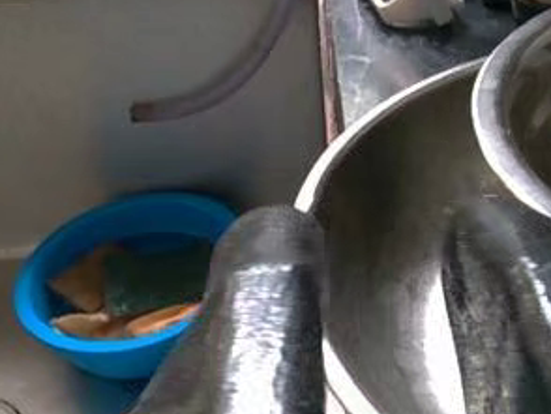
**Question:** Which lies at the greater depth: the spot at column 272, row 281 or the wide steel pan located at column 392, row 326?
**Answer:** It would be the wide steel pan located at column 392, row 326.

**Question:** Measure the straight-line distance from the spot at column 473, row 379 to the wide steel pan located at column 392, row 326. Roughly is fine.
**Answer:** They're about 7 centimetres apart.

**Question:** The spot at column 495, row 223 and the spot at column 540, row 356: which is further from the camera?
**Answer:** The spot at column 495, row 223 is deeper.

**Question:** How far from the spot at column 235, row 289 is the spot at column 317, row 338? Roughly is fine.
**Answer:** Straight line: 1 centimetre.

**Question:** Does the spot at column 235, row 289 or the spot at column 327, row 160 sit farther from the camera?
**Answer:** The spot at column 327, row 160 is farther.

